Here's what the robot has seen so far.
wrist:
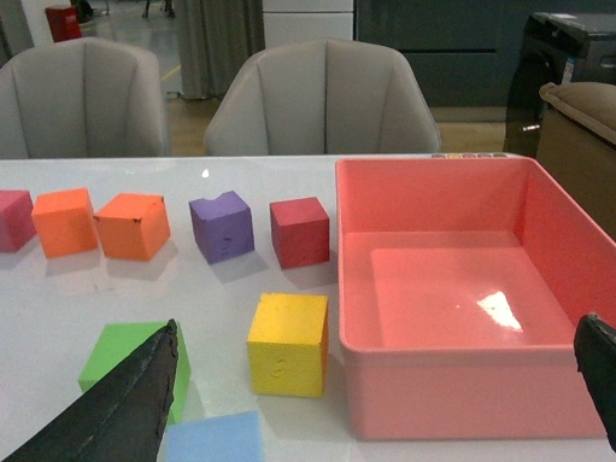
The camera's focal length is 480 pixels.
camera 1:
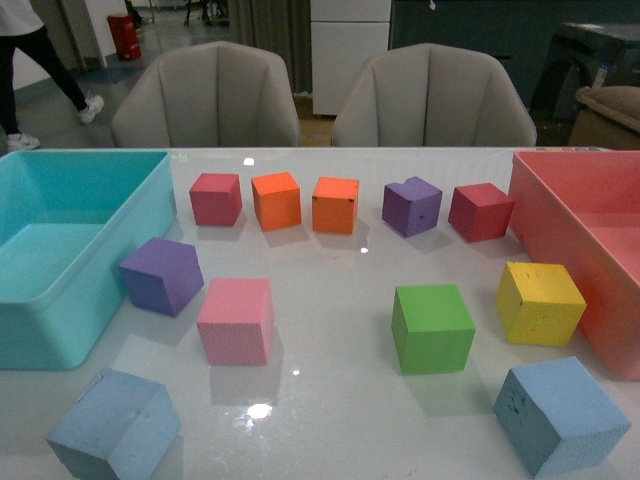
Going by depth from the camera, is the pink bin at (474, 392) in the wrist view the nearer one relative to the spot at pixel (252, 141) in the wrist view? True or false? true
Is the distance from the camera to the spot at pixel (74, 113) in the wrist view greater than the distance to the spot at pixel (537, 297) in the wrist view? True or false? true
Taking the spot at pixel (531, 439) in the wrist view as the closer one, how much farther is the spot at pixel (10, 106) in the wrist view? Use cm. about 68.0 cm
